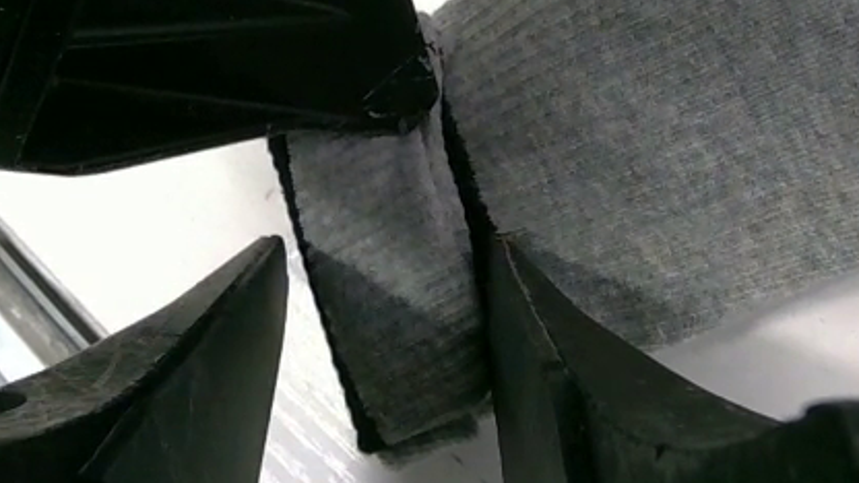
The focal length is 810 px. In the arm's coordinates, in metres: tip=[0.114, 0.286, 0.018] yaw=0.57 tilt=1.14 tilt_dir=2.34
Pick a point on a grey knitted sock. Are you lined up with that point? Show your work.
Grey knitted sock: at (762, 71)
Where the gripper would land if lowered straight down: (382, 261)
Error right in the image ~ 0.067 m
Error up in the image ~ 0.029 m
Image right, in the arm's axes = (cos(yaw), sin(yaw)) = (cos(0.57), sin(0.57)) = (0.842, 0.540)
Image up, in the arm's axes = (-sin(yaw), cos(yaw)) = (-0.540, 0.842)
Move = error right * image right + error up * image up = 0.067 * (0.842, 0.540) + 0.029 * (-0.540, 0.842) = (0.041, 0.061) m
Target = tip + move = (0.114, 0.286) + (0.041, 0.061) = (0.155, 0.347) m
Distance to move = sqrt(0.041**2 + 0.061**2) = 0.073 m
Lined up (within 0.02 m)? 0.073 >= 0.02, so no
